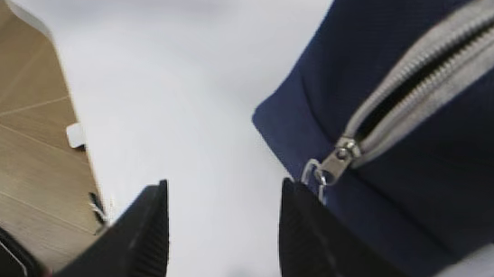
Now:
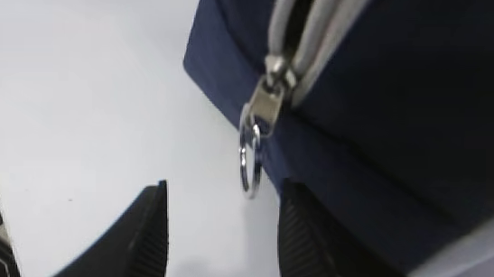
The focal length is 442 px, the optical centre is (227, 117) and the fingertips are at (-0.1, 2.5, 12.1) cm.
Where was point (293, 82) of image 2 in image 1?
[358, 154]
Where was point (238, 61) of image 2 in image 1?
[315, 133]
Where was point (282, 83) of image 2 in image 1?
[350, 154]
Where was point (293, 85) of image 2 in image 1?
[358, 156]
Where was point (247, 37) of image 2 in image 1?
[327, 120]
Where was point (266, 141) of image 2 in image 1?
[328, 188]
